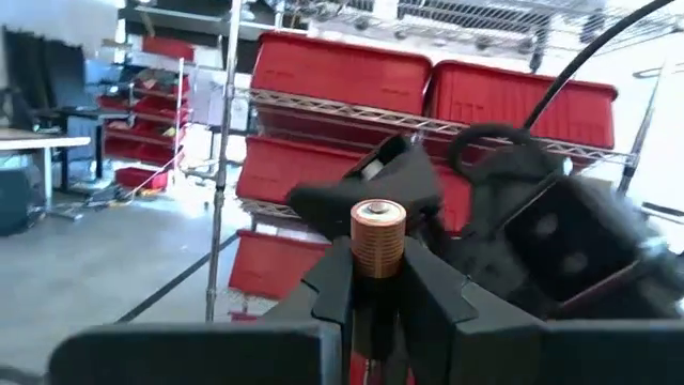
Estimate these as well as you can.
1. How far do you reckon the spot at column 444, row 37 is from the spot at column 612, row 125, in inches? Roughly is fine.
I get 20 inches.
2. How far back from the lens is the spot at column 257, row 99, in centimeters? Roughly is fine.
Depth: 83 centimeters.
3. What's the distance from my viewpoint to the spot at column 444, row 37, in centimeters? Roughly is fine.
I'd say 105 centimeters.
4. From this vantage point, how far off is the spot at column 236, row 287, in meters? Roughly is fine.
The spot at column 236, row 287 sits about 1.08 meters away.
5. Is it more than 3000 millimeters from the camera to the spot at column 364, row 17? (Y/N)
N
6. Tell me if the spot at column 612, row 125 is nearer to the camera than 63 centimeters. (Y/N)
N
